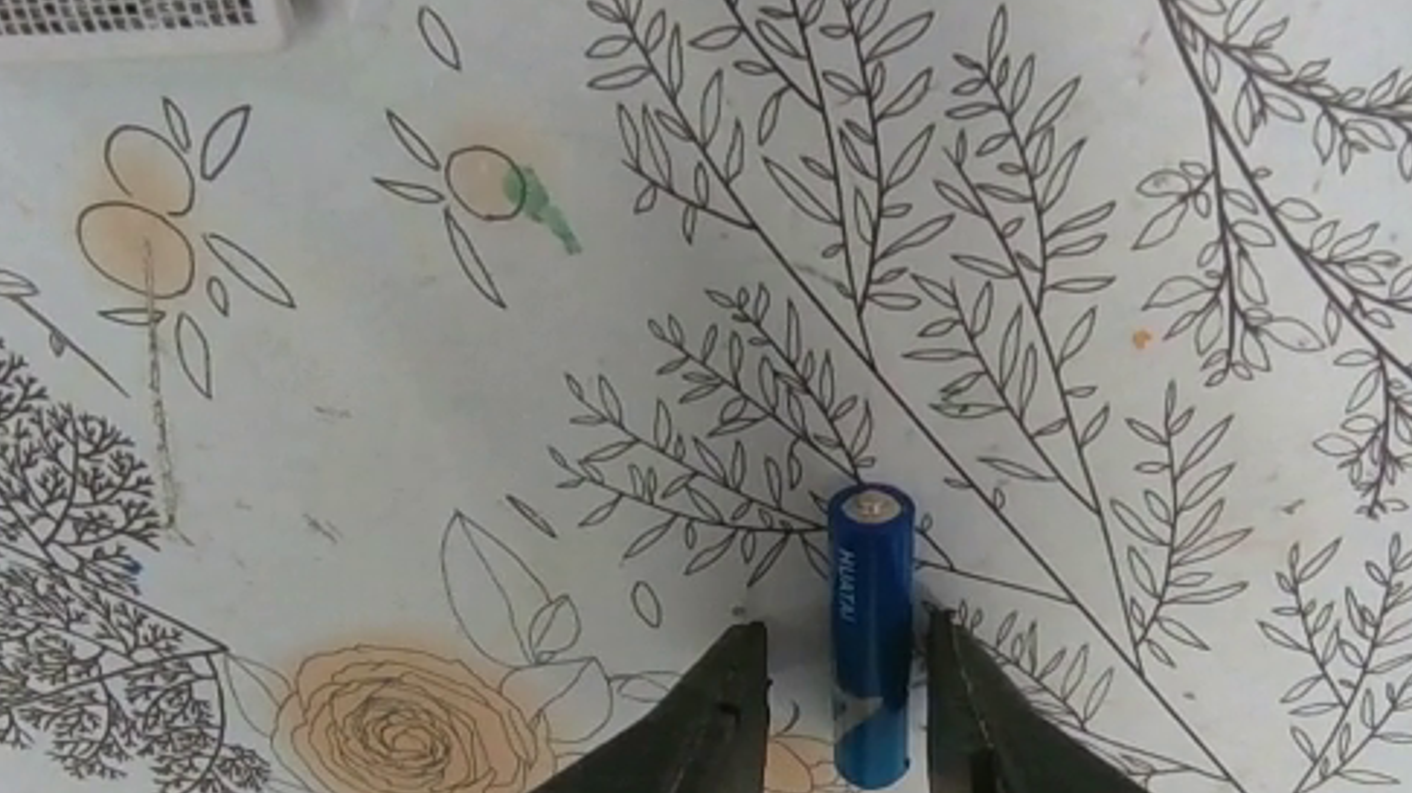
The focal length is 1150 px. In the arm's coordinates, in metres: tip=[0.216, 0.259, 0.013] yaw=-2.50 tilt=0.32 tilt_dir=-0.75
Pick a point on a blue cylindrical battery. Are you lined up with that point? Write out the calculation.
Blue cylindrical battery: at (873, 518)
Going straight down, the gripper lands at: (847, 647)
Offset right in the image ≈ 0.003 m
Offset up in the image ≈ 0.024 m
Image right, in the arm's axes = (cos(yaw), sin(yaw)) = (cos(-2.50), sin(-2.50)) = (-0.801, -0.598)
Image up, in the arm's axes = (-sin(yaw), cos(yaw)) = (0.598, -0.801)
Move = offset right * image right + offset up * image up = 0.003 * (-0.801, -0.598) + 0.024 * (0.598, -0.801) = (0.012, -0.021) m
New position = tip + move = (0.216, 0.259) + (0.012, -0.021) = (0.228, 0.238) m
Length of the move = sqrt(0.012^2 + (-0.021)^2) = 0.024 m
Lined up (within 0.02 m)? 0.024 >= 0.02, so no
